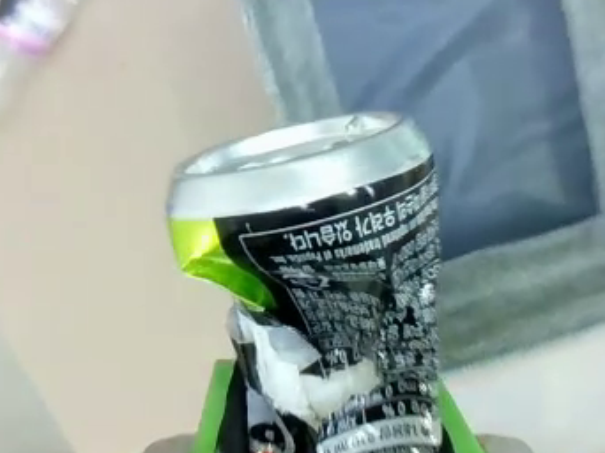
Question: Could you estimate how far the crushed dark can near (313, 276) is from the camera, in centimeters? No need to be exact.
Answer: Estimated at 11 centimeters.

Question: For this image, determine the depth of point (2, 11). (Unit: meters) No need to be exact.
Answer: The camera is 0.34 meters from point (2, 11).

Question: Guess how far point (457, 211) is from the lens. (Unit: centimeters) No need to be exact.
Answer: Looks like 44 centimeters.

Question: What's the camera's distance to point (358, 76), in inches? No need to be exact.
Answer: Around 16 inches.

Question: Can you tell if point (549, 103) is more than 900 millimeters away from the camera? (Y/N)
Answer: N.

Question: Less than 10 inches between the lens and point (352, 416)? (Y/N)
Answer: Y.

